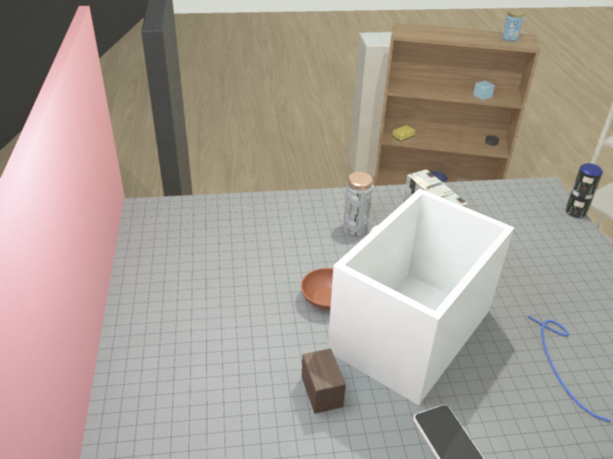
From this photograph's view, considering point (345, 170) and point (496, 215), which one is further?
point (345, 170)

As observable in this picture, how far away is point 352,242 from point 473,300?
0.399 meters

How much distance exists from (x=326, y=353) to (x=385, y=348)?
0.106 metres

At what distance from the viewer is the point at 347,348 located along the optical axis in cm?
115.8

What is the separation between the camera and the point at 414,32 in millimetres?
2499

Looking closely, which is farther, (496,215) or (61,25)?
(61,25)

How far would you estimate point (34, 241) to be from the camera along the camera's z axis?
845 mm

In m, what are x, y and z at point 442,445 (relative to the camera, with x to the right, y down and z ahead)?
(0.226, 0.360, 1.039)

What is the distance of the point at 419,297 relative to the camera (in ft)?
4.338

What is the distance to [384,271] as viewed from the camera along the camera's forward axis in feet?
4.085

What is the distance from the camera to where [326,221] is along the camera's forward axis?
5.005 feet

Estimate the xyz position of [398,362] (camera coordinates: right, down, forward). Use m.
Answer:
(0.159, 0.233, 1.088)

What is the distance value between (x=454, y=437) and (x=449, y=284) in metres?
0.358

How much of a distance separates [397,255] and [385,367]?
0.252 meters

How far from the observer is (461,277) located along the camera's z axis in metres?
1.287

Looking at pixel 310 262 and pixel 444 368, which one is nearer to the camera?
pixel 444 368

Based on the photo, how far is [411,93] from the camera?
2598 mm
